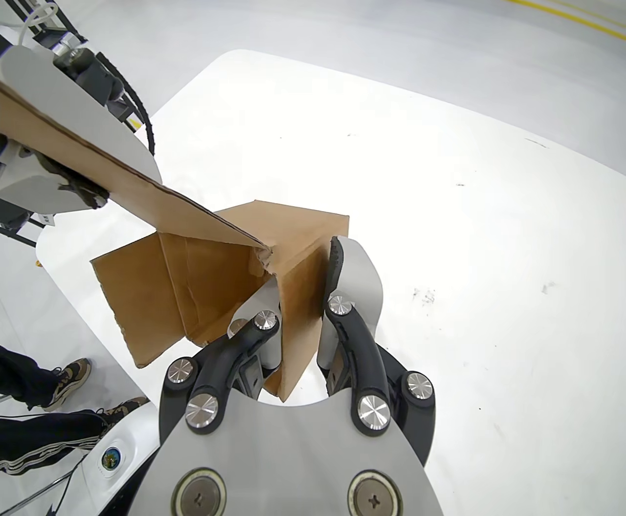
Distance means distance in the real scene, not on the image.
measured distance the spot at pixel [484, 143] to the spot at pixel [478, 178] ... 2.7 inches
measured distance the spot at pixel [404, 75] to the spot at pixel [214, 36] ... 59.7 inches
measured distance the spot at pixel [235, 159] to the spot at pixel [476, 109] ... 54.9 inches
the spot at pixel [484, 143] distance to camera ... 12.4 inches
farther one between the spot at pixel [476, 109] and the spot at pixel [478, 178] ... The spot at pixel [476, 109]
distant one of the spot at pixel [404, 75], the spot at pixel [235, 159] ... The spot at pixel [404, 75]
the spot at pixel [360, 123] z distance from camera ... 14.5 inches
